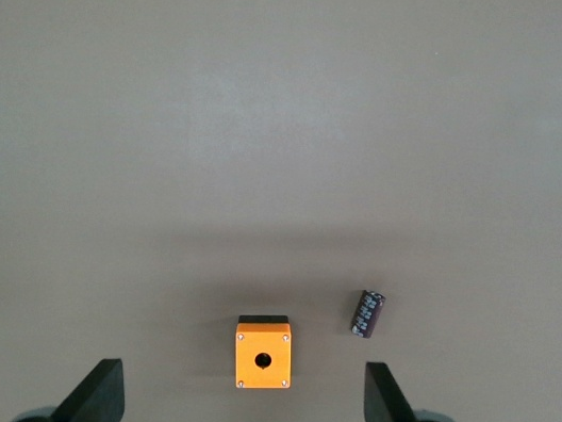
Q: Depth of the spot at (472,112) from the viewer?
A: 0.56 meters
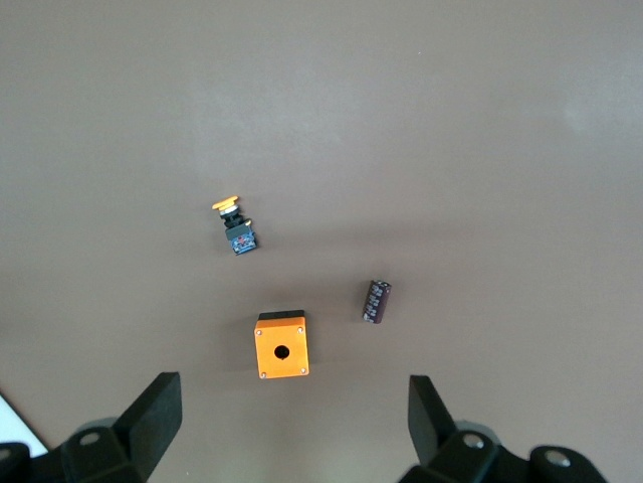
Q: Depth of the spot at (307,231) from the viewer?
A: 0.58 meters
